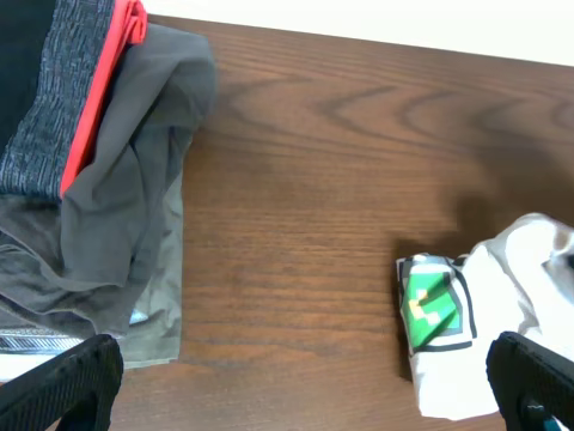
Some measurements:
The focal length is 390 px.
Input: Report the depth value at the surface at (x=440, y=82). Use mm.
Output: Depth: 477 mm.
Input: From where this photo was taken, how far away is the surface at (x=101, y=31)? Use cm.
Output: Somewhere near 27.8 cm.
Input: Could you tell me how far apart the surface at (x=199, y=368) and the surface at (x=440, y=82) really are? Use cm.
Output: Just about 42.4 cm.
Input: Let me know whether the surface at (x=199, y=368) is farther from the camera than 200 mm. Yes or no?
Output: Yes
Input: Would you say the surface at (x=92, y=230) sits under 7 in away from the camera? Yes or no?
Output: No
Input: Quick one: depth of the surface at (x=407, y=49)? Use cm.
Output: 48.1 cm or so.
